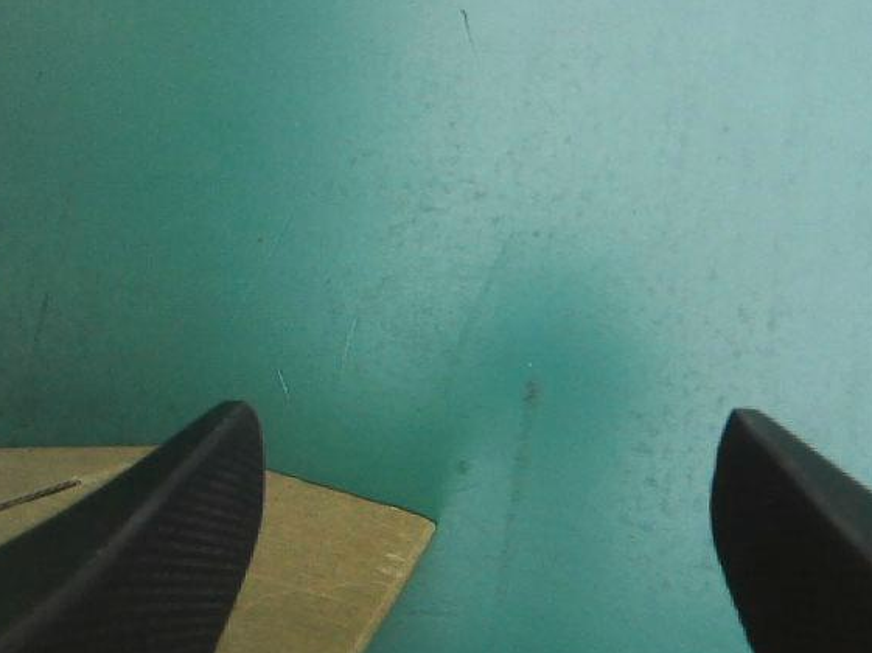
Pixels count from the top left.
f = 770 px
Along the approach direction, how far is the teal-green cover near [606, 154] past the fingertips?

18 cm or so.

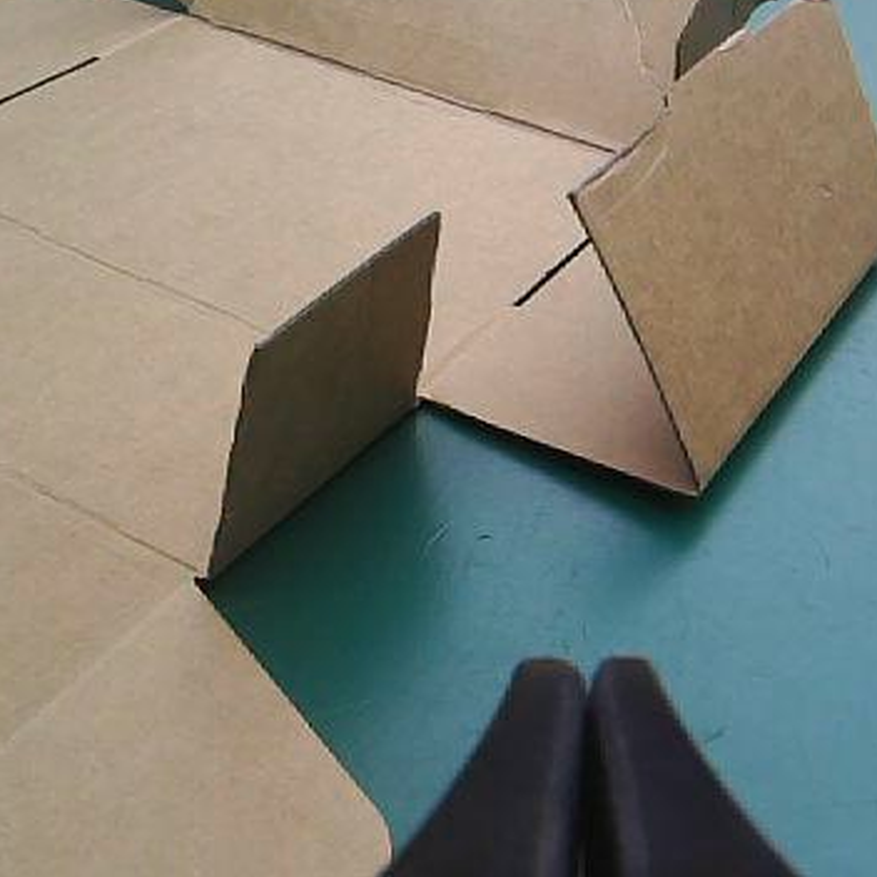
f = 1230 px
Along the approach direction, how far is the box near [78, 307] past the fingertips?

31 cm or so.

